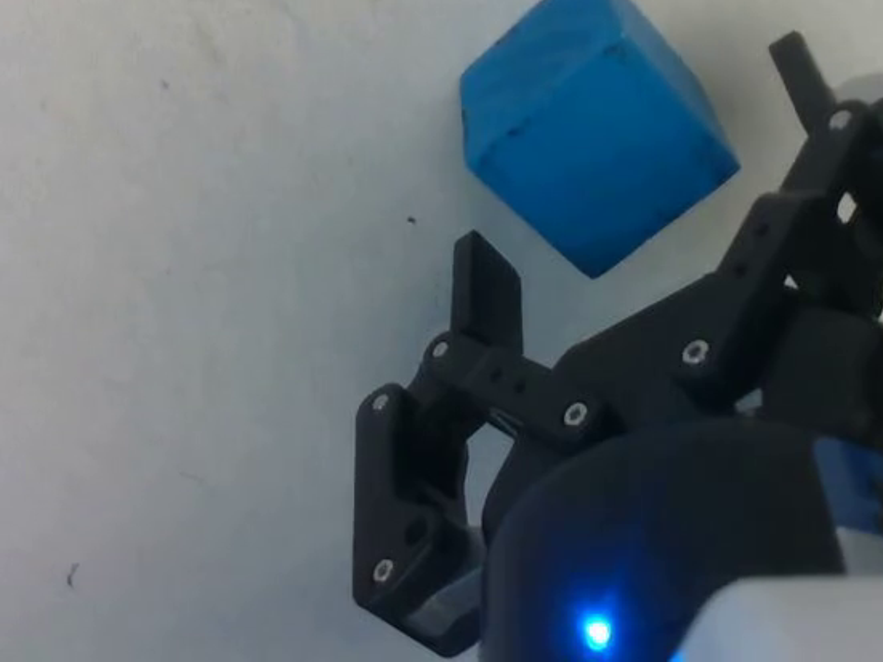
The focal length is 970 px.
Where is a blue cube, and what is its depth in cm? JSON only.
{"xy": [593, 132], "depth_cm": 23.1}
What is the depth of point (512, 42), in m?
0.26
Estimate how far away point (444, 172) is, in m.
0.29
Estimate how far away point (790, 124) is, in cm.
28.9
